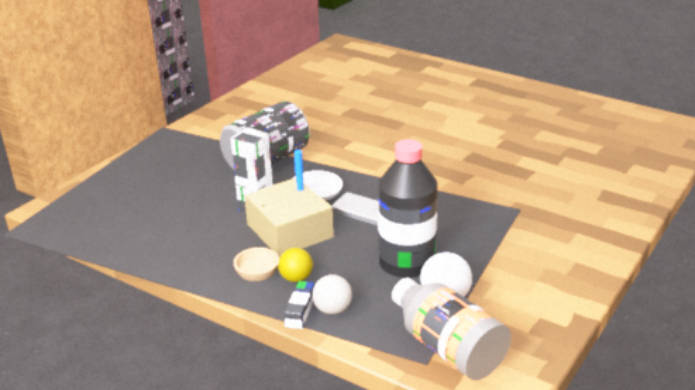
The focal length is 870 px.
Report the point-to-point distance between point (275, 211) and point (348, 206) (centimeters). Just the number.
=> 11.6
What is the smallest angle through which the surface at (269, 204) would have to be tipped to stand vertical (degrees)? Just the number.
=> 89
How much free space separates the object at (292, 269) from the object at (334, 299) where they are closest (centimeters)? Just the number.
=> 3.2
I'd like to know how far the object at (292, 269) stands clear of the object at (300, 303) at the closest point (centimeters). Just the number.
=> 1.2
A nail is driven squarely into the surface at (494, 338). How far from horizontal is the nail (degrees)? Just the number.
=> 0
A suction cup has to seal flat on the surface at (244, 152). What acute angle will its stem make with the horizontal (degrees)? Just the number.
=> 0
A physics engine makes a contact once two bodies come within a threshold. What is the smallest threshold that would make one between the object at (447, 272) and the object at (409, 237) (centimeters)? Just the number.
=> 2.2
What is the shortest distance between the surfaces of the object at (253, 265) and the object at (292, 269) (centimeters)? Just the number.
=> 0.5
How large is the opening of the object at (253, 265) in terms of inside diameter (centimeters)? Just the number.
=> 4.8
